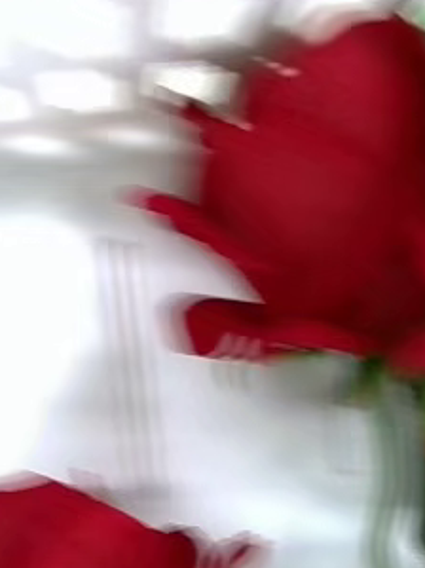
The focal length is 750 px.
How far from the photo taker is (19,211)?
20.7cm

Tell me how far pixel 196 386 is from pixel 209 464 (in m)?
0.024

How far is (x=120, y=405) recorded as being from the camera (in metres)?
0.212

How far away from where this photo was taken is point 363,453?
0.733 feet

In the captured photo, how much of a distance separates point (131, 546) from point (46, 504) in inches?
0.82

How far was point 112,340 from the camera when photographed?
21.2 cm

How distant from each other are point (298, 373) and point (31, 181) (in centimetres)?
9.3

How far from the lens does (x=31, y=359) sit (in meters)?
0.209

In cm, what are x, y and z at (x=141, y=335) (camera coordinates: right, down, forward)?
(-2.0, 1.5, 21.3)

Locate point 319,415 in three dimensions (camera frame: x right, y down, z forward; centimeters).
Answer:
(3.2, 3.9, 22.1)

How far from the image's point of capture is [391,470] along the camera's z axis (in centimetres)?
22.5

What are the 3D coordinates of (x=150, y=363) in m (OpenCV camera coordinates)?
(-0.018, 0.023, 0.213)

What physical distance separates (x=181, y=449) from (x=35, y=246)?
0.235 feet

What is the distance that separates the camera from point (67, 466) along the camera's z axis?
0.692 ft

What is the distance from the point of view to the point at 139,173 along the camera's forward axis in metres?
0.210

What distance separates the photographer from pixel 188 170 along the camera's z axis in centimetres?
21.1
